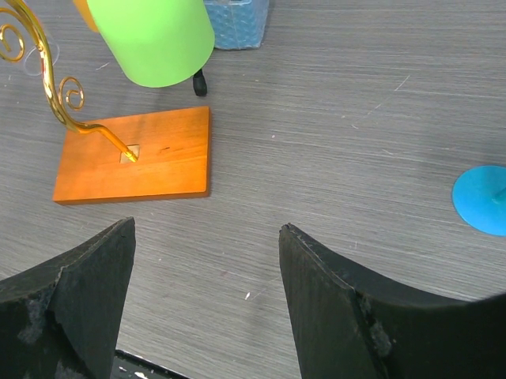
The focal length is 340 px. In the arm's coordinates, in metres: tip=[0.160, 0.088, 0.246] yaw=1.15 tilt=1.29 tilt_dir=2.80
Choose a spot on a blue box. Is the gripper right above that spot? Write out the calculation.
Blue box: pixel (237, 16)
Where the gripper would land: (267, 290)
Gap right in the picture ≈ -0.011 m
Gap up in the picture ≈ 0.340 m
Picture right, in the arm's axes = (cos(yaw), sin(yaw)) = (cos(1.15), sin(1.15)) = (0.408, 0.913)
Picture up, in the arm's axes = (-sin(yaw), cos(yaw)) = (-0.913, 0.408)
Move = gap right × picture right + gap up × picture up = -0.011 × (0.408, 0.913) + 0.340 × (-0.913, 0.408) = (-0.315, 0.129) m
Target = tip + move = (0.160, 0.088) + (-0.315, 0.129) = (-0.155, 0.217) m
Distance to move = √((-0.315)² + 0.129²) = 0.340 m
Lined up (within 0.02 m)? 0.340 ≥ 0.02, so no
